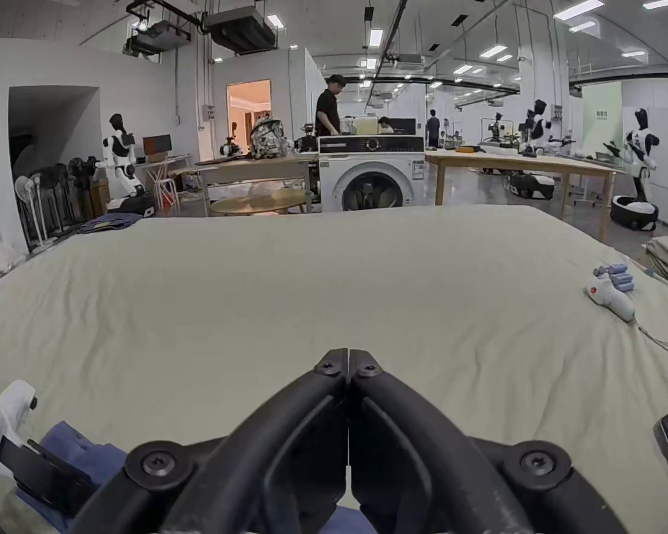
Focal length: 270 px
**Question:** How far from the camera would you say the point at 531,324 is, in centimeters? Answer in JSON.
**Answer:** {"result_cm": 36.4}

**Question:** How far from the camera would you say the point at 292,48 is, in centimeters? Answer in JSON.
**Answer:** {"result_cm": 491.9}

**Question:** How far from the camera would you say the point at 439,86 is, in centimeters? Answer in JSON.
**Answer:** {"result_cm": 625.0}

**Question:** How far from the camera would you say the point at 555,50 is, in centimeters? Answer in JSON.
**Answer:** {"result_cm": 346.7}

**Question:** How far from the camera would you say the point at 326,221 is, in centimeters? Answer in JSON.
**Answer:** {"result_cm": 91.3}

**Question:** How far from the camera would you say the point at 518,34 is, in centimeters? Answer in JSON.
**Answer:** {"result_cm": 387.5}

